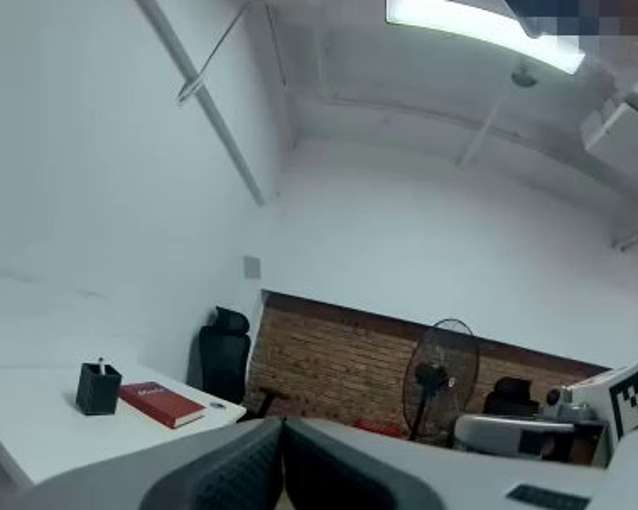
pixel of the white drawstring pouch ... white drawstring pouch not visible
